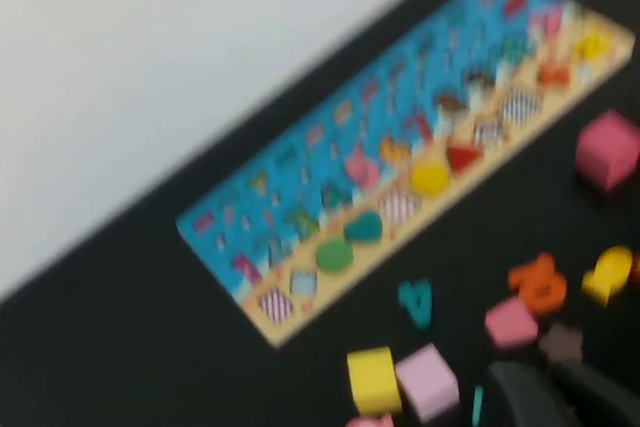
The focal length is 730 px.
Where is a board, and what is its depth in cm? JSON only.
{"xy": [359, 175], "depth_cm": 76.0}
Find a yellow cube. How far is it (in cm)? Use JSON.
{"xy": [370, 366], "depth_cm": 60.7}
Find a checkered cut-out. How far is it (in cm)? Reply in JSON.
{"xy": [276, 306], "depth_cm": 70.5}
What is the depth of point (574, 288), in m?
0.617
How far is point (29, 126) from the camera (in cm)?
69.3
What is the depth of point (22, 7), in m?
0.614
